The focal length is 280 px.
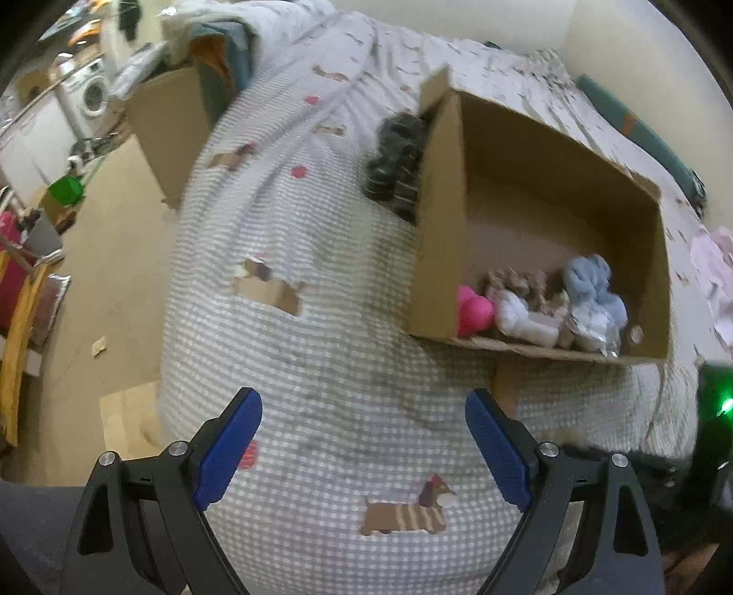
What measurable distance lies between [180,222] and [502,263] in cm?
38.0

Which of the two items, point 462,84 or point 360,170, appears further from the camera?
point 462,84

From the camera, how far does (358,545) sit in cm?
13.9

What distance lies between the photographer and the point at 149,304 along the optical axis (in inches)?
28.99

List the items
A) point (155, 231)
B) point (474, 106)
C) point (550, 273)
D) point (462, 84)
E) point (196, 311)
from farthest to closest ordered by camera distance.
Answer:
1. point (155, 231)
2. point (462, 84)
3. point (550, 273)
4. point (196, 311)
5. point (474, 106)

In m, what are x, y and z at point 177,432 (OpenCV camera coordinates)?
(-0.147, 0.096, 0.172)

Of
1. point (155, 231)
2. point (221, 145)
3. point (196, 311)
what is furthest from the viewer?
point (155, 231)

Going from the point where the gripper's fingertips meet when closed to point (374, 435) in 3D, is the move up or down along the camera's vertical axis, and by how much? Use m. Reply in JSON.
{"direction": "down", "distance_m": 0.053}

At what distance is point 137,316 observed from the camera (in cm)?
72.1

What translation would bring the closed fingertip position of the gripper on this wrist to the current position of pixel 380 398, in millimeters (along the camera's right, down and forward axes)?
(12, 27, 62)

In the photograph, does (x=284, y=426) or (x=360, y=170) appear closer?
(x=284, y=426)

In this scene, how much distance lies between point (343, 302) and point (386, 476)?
139 millimetres

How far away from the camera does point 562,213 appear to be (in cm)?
25.9

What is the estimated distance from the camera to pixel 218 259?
0.780 feet

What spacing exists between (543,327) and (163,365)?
335 millimetres

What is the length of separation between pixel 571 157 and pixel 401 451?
293 mm

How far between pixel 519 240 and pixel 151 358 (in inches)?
37.37

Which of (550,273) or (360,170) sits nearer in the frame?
(550,273)

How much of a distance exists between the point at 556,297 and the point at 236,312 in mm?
302

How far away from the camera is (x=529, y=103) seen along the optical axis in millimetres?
564

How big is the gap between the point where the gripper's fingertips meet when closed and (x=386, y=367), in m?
0.070

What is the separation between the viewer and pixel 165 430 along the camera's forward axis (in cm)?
17.9

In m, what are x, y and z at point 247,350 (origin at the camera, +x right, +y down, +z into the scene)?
(-0.090, 0.030, 0.205)

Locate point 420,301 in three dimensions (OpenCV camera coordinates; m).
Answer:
(0.042, -0.007, 0.206)

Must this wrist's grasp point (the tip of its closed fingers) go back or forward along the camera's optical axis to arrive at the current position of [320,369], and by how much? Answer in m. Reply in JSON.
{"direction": "forward", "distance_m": 0.071}

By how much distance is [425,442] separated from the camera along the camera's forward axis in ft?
0.619

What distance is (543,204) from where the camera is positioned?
25.8cm
